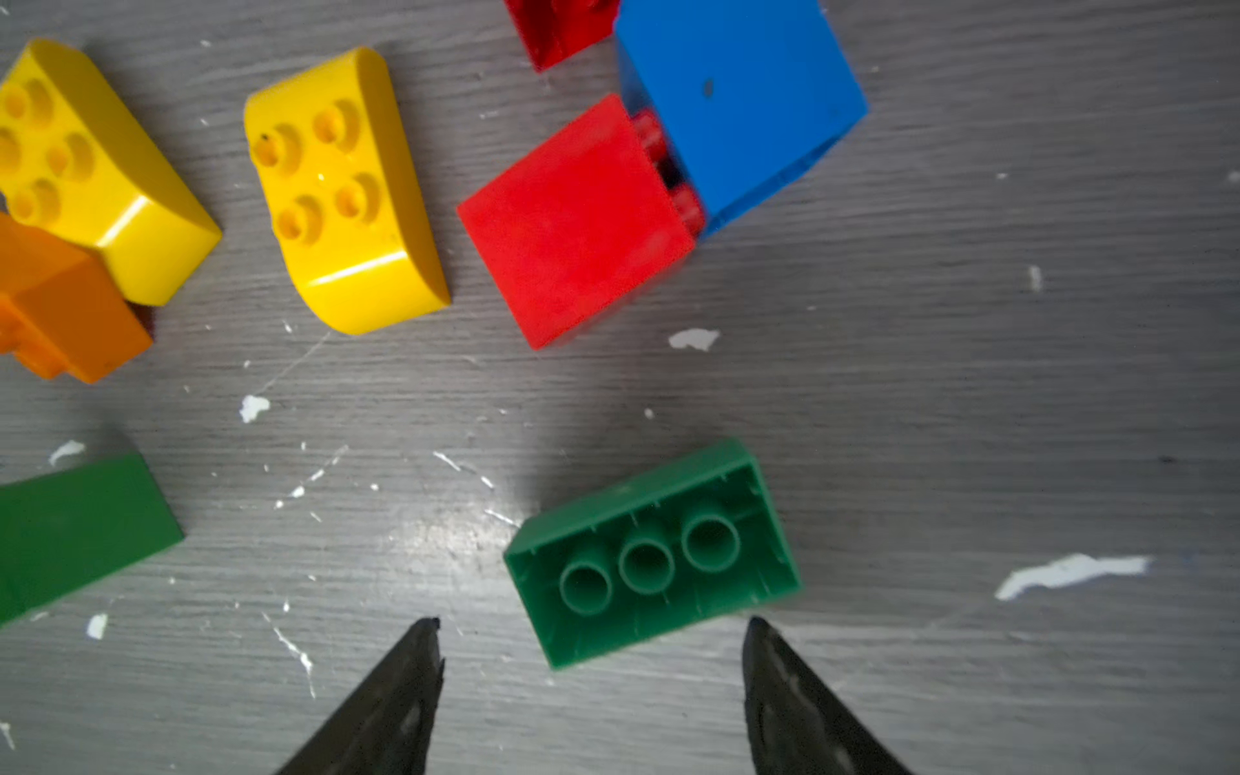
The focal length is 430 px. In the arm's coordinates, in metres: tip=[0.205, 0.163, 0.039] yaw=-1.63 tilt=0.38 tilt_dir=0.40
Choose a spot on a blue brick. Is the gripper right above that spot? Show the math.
Blue brick: at (739, 101)
Going straight down, the gripper lands at: (608, 607)
Gap right in the picture ~ 0.024 m
Gap up in the picture ~ 0.102 m
Picture right, in the arm's axes = (cos(yaw), sin(yaw)) = (cos(-1.63), sin(-1.63)) = (-0.059, -0.998)
Picture up, in the arm's axes = (-sin(yaw), cos(yaw)) = (0.998, -0.059)
Move = gap right * picture right + gap up * picture up = 0.024 * (-0.059, -0.998) + 0.102 * (0.998, -0.059) = (0.100, -0.030) m
Target = tip + move = (0.205, 0.163) + (0.100, -0.030) = (0.305, 0.133) m
Distance to move = sqrt(0.100**2 + (-0.030)**2) = 0.104 m
Lined up (within 0.02 m)? 0.104 >= 0.02, so no
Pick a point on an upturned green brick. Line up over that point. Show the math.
Upturned green brick: at (650, 553)
Going straight down, the gripper lands at: (608, 607)
Gap right in the picture ~ 0.009 m
Gap up in the picture ~ 0.012 m
Picture right, in the arm's axes = (cos(yaw), sin(yaw)) = (cos(-1.63), sin(-1.63)) = (-0.059, -0.998)
Picture up, in the arm's axes = (-sin(yaw), cos(yaw)) = (0.998, -0.059)
Move = gap right * picture right + gap up * picture up = 0.009 * (-0.059, -0.998) + 0.012 * (0.998, -0.059) = (0.011, -0.010) m
Target = tip + move = (0.205, 0.163) + (0.011, -0.010) = (0.216, 0.153) m
Distance to move = sqrt(0.011**2 + (-0.010)**2) = 0.015 m
Lined up to begin with (within 0.02 m)? 0.015 < 0.02, so yes
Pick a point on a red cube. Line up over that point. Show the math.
Red cube: at (577, 221)
Going straight down, the gripper lands at: (608, 607)
Gap right in the picture ~ -0.006 m
Gap up in the picture ~ 0.083 m
Picture right, in the arm's axes = (cos(yaw), sin(yaw)) = (cos(-1.63), sin(-1.63)) = (-0.059, -0.998)
Picture up, in the arm's axes = (-sin(yaw), cos(yaw)) = (0.998, -0.059)
Move = gap right * picture right + gap up * picture up = -0.006 * (-0.059, -0.998) + 0.083 * (0.998, -0.059) = (0.083, 0.001) m
Target = tip + move = (0.205, 0.163) + (0.083, 0.001) = (0.288, 0.164) m
Distance to move = sqrt(0.083**2 + 0.001**2) = 0.083 m
Lined up to begin with (within 0.02 m)? 0.083 >= 0.02, so no
